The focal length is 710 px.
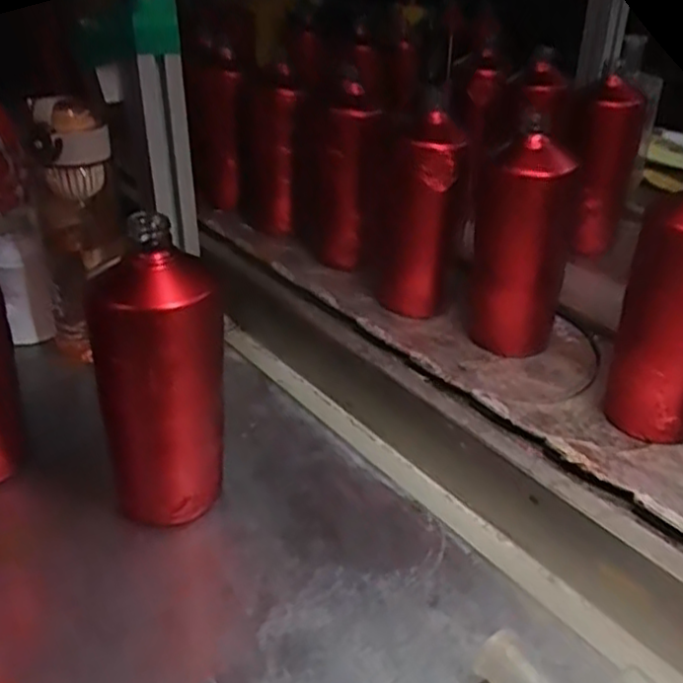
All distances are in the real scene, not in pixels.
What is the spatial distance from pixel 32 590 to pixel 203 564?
0.365 feet

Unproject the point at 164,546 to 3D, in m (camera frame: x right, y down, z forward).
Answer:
(-0.124, 0.144, 0.501)

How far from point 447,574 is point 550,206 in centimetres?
32.7

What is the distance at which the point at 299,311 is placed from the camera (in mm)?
726

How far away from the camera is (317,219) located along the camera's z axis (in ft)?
2.91

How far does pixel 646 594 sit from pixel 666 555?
30mm

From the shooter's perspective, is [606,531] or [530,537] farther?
[530,537]

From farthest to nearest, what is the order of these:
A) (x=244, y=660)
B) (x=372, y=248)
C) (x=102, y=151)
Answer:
1. (x=372, y=248)
2. (x=102, y=151)
3. (x=244, y=660)

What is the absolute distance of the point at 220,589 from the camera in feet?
1.55

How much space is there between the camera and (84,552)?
49.3cm

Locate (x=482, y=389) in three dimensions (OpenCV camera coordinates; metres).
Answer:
(0.123, 0.042, 0.624)

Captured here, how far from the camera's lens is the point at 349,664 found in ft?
1.38

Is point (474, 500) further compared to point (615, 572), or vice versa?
point (474, 500)

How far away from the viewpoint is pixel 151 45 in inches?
27.53

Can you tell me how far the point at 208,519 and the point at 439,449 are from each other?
0.20 m

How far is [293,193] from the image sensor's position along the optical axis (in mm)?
955

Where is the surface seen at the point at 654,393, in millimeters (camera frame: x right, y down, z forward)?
(241, 40, 550)

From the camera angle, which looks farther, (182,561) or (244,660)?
(182,561)

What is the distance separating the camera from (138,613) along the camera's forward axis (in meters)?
0.45

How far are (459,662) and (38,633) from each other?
25.8cm

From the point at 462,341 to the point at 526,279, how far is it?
8.2 centimetres

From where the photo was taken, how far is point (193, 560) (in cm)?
49.1

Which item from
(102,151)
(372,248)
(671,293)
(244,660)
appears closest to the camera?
(244,660)
